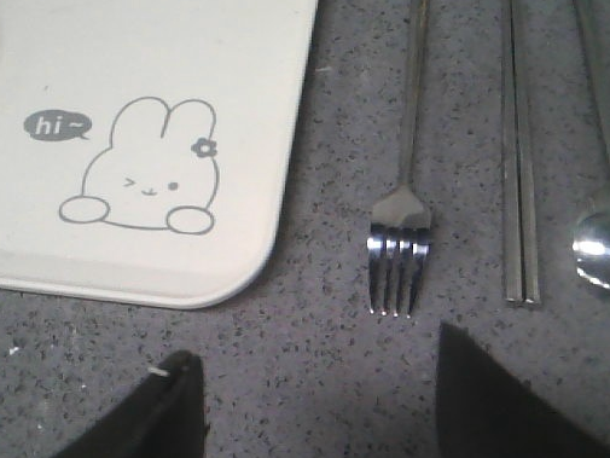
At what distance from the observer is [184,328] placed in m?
0.235

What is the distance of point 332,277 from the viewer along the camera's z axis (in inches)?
9.51

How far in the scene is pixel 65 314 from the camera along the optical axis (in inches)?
9.45

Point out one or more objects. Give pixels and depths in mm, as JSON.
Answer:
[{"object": "straight bar", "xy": [526, 180], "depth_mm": 254}, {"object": "fork", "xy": [401, 241], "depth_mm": 236}]

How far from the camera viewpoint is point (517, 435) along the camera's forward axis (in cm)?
7.9

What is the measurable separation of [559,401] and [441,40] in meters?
0.177

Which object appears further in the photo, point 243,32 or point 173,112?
point 243,32

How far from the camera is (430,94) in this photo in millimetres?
281

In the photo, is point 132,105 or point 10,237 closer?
point 10,237

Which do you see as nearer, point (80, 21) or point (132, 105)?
point (132, 105)

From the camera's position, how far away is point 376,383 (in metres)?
0.222

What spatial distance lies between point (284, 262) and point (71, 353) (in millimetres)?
89

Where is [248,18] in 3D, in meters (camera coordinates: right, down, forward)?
(-0.029, -0.108, 0.308)

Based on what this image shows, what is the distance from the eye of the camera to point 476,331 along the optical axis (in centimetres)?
22.8

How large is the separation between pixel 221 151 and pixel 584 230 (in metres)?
0.159

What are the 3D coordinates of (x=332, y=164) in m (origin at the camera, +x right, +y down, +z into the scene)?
(0.012, -0.029, 0.266)

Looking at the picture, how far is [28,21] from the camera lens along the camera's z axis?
31.3 centimetres

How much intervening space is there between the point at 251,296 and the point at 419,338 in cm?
6.8
